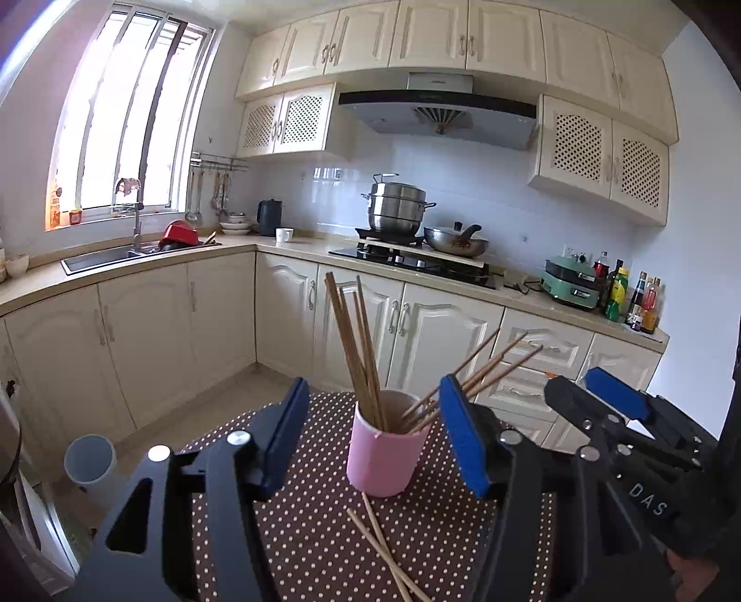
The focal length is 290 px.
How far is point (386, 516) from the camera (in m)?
0.245
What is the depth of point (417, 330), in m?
1.092
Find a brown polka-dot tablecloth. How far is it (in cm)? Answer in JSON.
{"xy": [320, 546], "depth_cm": 19.9}
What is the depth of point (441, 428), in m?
0.391
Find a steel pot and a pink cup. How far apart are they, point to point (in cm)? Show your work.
Steel pot: at (398, 207), depth ≈ 117.9 cm
Pink cup: at (382, 455), depth ≈ 24.9 cm
Difference across the image ≈ 59.2 cm
Depth difference = 117.9 - 24.9 = 93.0 cm
Distance = sqrt(difference across the image^2 + depth difference^2) = sqrt(59.2^2 + 93.0^2) = 110.2 cm
